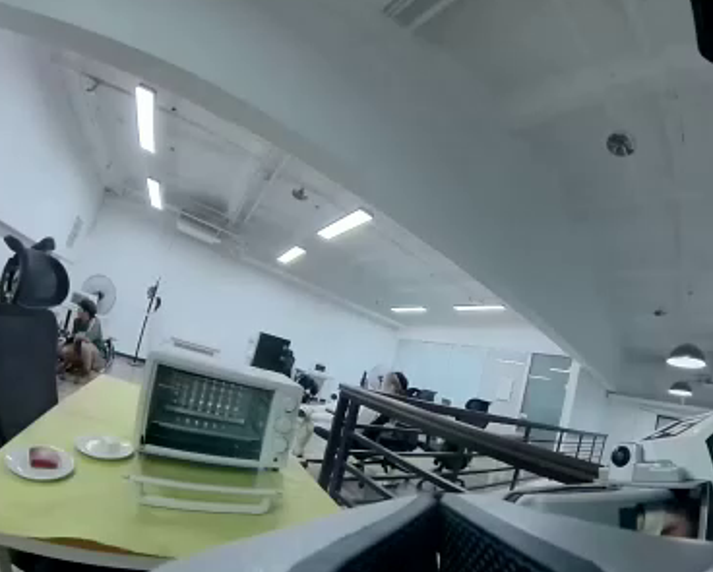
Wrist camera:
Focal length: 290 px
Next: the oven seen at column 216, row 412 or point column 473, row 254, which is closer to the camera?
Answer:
The oven seen at column 216, row 412 is closer.
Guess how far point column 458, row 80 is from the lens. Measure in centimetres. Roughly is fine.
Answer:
About 156 cm from the camera.
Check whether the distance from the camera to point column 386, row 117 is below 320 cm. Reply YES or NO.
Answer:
YES
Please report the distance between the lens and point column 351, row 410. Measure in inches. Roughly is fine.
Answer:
62 in or so.
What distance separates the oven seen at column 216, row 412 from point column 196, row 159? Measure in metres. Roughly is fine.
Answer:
It's about 4.86 m.
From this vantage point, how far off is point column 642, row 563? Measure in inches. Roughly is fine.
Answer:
Point column 642, row 563 sits about 1 in away.
